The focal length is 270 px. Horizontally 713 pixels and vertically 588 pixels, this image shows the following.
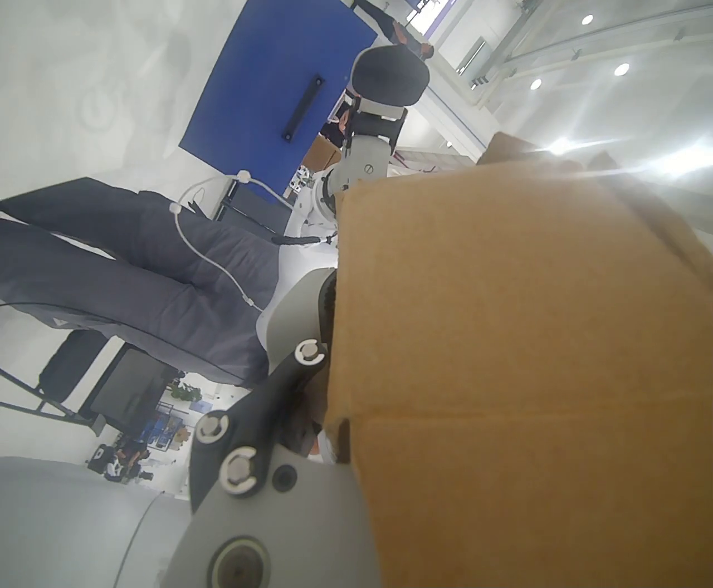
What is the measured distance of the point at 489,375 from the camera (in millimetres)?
64

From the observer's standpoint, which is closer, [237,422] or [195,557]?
[195,557]

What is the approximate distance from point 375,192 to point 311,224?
0.992 ft

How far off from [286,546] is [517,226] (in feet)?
0.34

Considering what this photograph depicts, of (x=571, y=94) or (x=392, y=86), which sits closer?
(x=392, y=86)

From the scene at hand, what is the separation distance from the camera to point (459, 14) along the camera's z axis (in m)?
5.04

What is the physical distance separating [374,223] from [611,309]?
72mm

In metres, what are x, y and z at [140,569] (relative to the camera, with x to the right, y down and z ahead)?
(-0.217, 0.291, 0.247)

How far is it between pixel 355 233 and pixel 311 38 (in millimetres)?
615

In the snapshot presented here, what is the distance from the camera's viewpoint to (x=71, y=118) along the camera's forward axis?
0.671 feet

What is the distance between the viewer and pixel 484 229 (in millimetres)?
85

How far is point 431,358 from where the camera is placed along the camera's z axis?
0.07m

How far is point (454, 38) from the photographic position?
528.8cm

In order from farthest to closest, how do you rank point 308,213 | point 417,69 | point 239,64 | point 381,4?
point 381,4 > point 239,64 > point 308,213 > point 417,69

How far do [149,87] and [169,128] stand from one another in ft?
0.35

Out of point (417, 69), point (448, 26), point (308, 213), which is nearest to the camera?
point (417, 69)

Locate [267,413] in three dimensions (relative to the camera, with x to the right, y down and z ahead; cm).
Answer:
(-2.1, 3.2, 7.1)

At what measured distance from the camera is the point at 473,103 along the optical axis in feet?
17.41

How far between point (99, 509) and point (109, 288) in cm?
60.0

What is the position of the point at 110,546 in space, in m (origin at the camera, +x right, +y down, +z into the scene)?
(-0.252, 0.270, 0.250)

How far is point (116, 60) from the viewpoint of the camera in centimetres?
21.5

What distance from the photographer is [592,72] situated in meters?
3.73

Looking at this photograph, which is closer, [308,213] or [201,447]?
[201,447]
